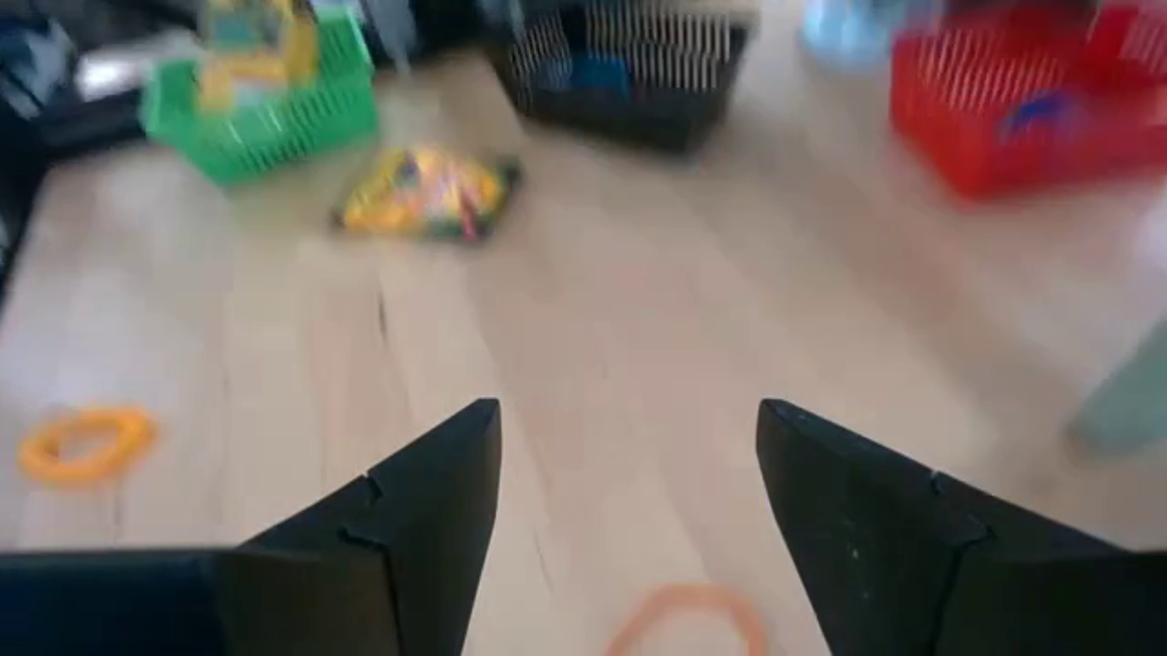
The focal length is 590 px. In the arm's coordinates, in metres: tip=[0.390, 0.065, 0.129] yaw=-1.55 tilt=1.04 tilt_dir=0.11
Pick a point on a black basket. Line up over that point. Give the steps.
Black basket: at (679, 48)
Going straight down, the gripper lands at: (667, 614)
Offset right in the picture ≈ 0.043 m
Offset up in the picture ≈ 0.364 m
Picture right, in the arm's axes = (cos(yaw), sin(yaw)) = (cos(-1.55), sin(-1.55)) = (0.021, -1.000)
Picture up, in the arm's axes = (-sin(yaw), cos(yaw)) = (1.000, 0.021)
Move = offset right · picture right + offset up · picture up = 0.043 · (0.021, -1.000) + 0.364 · (1.000, 0.021) = (0.365, -0.035) m
New position = tip + move = (0.390, 0.065) + (0.365, -0.035) = (0.755, 0.030) m
Length of the move = √(0.365² + (-0.035)²) = 0.367 m
Lined up already (within 0.02 m)? 0.367 ≥ 0.02, so no
